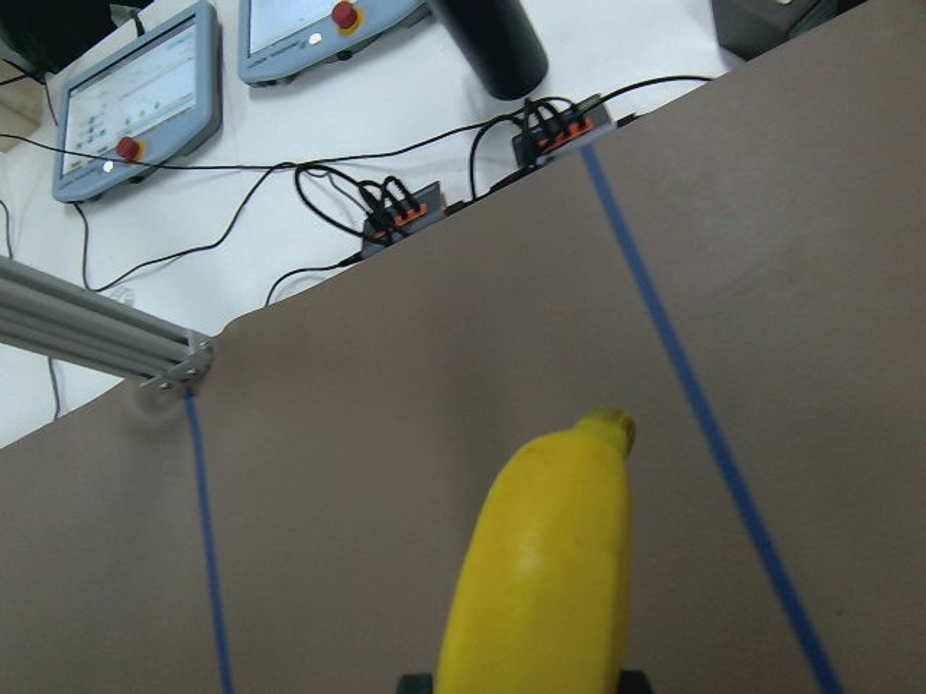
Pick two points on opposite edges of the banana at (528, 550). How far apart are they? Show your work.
Physical size ≈ 3.5 cm
Edge pixels: (469, 549), (629, 554)
Size in the image = √((629 − 469)² + (554 − 549)²) = 160 px
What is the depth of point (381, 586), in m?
0.465
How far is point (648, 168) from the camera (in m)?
0.468
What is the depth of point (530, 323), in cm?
47.4
